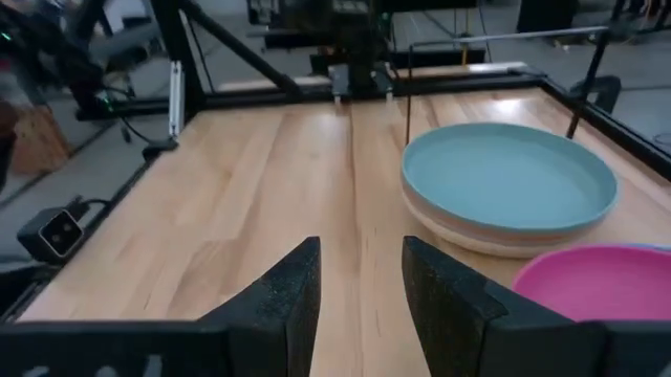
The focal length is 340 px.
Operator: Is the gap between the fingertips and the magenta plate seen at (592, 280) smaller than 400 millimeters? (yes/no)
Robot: Yes.
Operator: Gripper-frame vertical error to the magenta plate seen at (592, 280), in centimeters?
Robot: 10 centimeters down.
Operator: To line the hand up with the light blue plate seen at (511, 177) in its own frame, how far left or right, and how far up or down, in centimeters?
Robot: 19 centimeters right and 6 centimeters down.
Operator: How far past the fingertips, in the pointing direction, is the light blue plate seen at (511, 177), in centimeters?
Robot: 26 centimeters.
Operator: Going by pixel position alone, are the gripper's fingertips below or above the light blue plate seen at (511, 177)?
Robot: Below.
